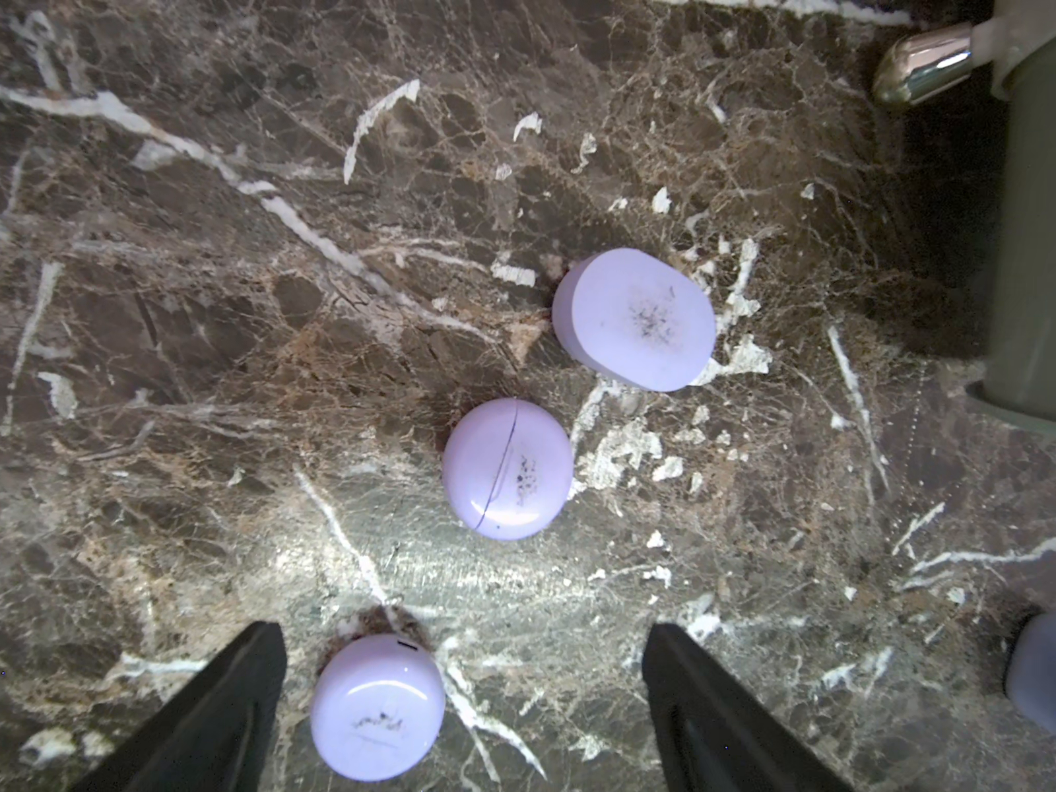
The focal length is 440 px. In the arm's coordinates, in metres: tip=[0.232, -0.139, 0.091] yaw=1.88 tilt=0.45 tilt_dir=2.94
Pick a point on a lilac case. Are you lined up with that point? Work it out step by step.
Lilac case: at (509, 455)
Going straight down, the gripper lands at: (416, 514)
Gap right in the picture ≈ 0.031 m
Gap up in the picture ≈ 0.025 m
Picture right, in the arm's axes = (cos(yaw), sin(yaw)) = (cos(1.88), sin(1.88)) = (-0.304, 0.953)
Picture up, in the arm's axes = (-sin(yaw), cos(yaw)) = (-0.953, -0.304)
Move = gap right × picture right + gap up × picture up = 0.031 × (-0.304, 0.953) + 0.025 × (-0.953, -0.304) = (-0.033, 0.022) m
Goal = tip + move = (0.232, -0.139) + (-0.033, 0.022) = (0.199, -0.117) m
Distance to move = √((-0.033)² + 0.022²) = 0.040 m
Lined up (within 0.02 m)? 0.040 ≥ 0.02, so no
